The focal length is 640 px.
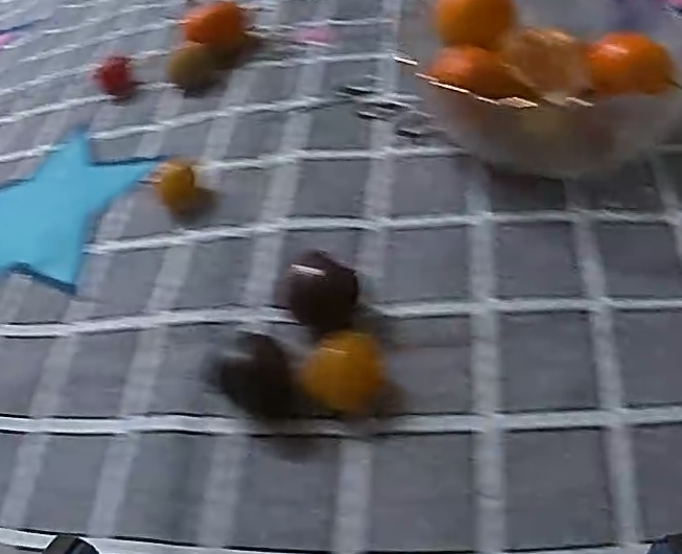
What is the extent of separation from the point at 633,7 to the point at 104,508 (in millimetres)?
294

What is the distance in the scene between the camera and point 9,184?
12.59 inches

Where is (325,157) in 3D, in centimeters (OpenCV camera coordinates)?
(-0.7, -5.2, 27.9)

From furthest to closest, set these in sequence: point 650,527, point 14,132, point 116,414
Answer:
point 14,132 → point 116,414 → point 650,527

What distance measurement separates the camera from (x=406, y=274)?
0.228 m

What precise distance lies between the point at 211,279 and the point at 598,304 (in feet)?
0.464

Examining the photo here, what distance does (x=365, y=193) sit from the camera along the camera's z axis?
0.260 m

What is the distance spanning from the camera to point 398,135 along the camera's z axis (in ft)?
0.925

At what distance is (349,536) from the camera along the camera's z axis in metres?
0.170

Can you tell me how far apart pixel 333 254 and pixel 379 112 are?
9.1 centimetres

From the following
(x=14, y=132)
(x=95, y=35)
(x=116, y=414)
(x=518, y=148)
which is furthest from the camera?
(x=95, y=35)

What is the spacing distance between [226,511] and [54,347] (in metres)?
0.105

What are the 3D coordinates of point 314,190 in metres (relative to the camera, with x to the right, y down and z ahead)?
(-0.011, -0.036, 0.265)

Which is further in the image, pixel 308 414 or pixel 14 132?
pixel 14 132

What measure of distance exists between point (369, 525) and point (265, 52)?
274 mm

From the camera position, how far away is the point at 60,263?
0.266m

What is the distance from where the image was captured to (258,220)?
0.849ft

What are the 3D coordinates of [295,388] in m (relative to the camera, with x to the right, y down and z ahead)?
(-0.014, 0.033, 0.189)

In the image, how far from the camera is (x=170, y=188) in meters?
0.264

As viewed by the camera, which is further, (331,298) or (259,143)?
(259,143)

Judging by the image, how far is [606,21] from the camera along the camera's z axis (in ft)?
0.856

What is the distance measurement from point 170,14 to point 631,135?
13.20 inches

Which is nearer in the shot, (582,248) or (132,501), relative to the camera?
(132,501)
